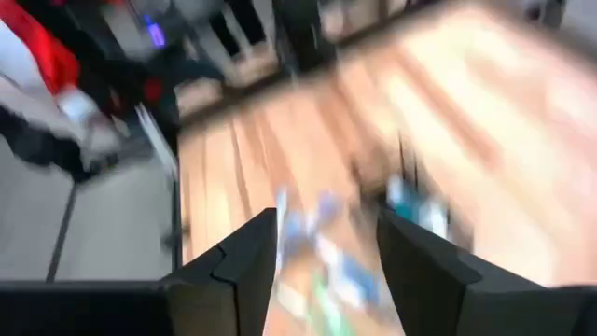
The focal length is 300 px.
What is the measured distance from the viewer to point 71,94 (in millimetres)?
1227

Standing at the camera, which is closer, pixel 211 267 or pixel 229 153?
pixel 211 267

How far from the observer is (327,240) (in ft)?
1.475

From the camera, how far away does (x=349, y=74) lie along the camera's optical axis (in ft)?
2.098

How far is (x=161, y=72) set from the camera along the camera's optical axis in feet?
1.964

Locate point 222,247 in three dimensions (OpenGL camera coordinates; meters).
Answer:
(-0.019, -0.019, -0.074)

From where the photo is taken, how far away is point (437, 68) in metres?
0.564

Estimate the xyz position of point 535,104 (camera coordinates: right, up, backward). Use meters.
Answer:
(0.361, 0.099, -0.457)

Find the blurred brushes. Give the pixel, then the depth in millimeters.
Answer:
(321,247), 446 millimeters

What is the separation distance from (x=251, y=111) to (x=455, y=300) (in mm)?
655

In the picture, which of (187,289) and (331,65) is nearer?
(187,289)

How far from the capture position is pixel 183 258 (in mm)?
523

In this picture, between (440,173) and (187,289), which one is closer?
(187,289)

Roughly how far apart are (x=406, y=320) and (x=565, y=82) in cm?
56.2

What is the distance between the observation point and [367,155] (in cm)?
50.9

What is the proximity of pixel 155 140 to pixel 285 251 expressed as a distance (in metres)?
0.381

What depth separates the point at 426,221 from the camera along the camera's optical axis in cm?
36.3

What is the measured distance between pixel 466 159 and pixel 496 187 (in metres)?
0.058
